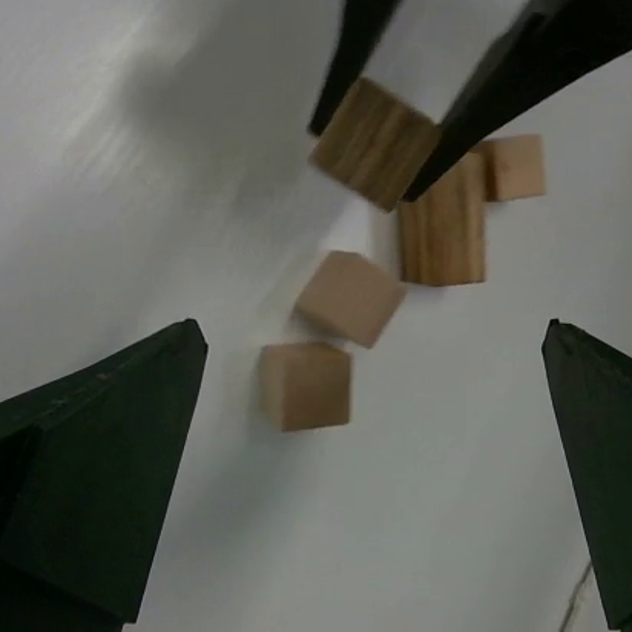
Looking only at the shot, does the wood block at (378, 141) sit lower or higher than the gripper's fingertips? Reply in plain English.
In the shot, the wood block at (378, 141) appears higher than the gripper's fingertips.
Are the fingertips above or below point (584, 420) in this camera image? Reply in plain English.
The fingertips appear above point (584, 420) in the camera image.
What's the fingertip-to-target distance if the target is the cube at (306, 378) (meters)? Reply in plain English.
The fingertips are 0.100 m from the cube at (306, 378).
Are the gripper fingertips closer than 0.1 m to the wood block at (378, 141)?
yes
